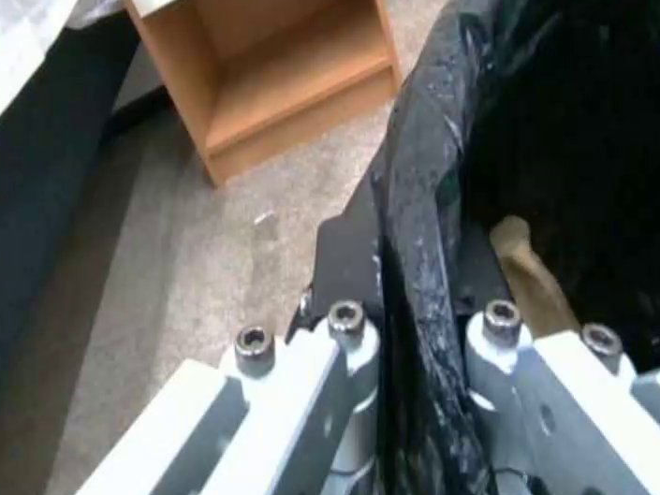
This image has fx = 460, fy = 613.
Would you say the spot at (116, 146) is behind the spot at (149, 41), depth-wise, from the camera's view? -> Yes
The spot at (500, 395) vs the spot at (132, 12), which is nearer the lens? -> spot at (500, 395)
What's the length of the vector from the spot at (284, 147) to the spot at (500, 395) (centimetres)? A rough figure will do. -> 84
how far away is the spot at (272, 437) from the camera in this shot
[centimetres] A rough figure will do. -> 7
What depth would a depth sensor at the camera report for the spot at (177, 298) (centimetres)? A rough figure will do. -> 79
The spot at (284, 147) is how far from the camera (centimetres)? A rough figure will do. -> 90
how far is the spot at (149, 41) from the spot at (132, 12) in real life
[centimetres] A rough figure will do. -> 4
